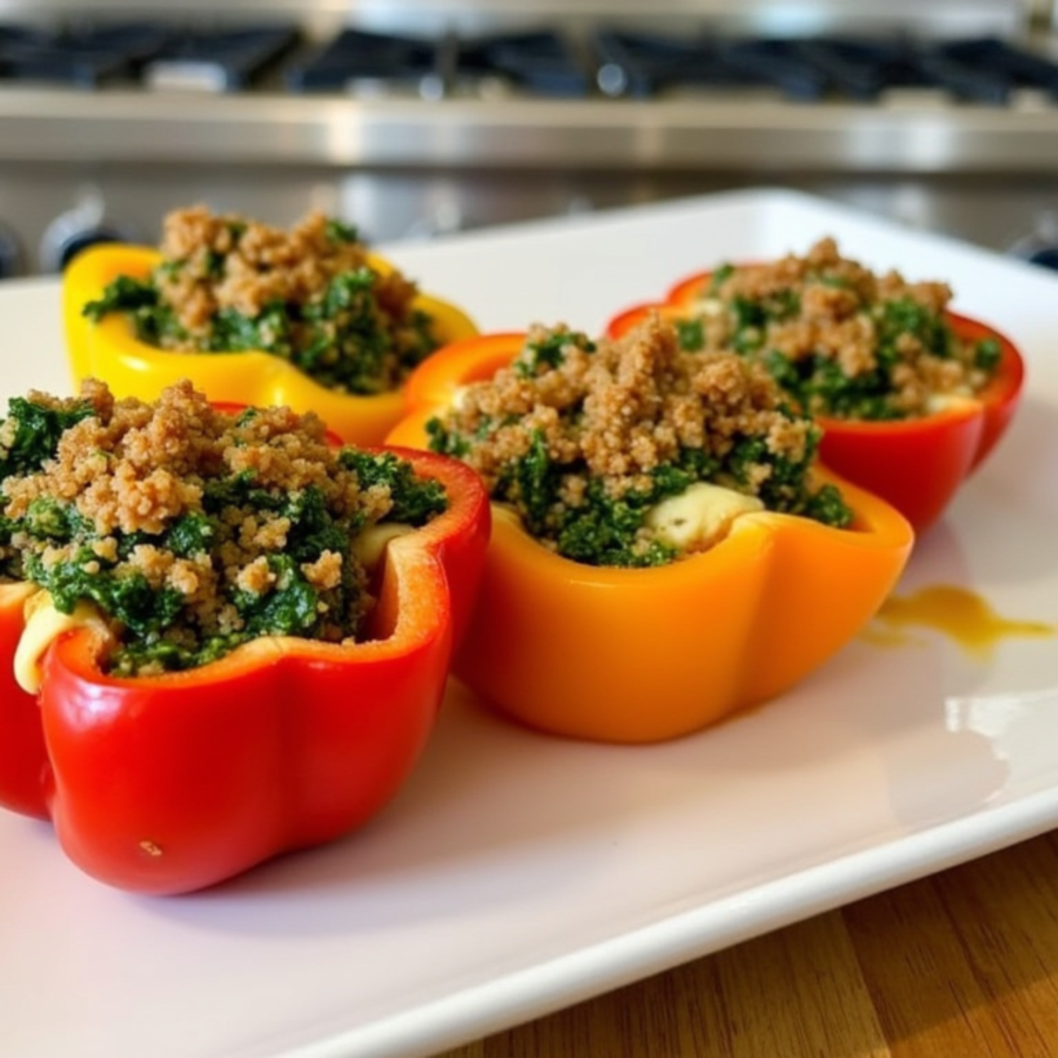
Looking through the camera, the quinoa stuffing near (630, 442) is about 41.0 centimetres away.
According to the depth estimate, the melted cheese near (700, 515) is 41.1 centimetres from the camera.
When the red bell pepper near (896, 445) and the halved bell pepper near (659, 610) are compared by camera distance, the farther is the red bell pepper.
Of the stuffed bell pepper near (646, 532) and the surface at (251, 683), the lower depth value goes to the surface at (251, 683).
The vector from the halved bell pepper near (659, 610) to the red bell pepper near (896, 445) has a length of 9.4 centimetres.
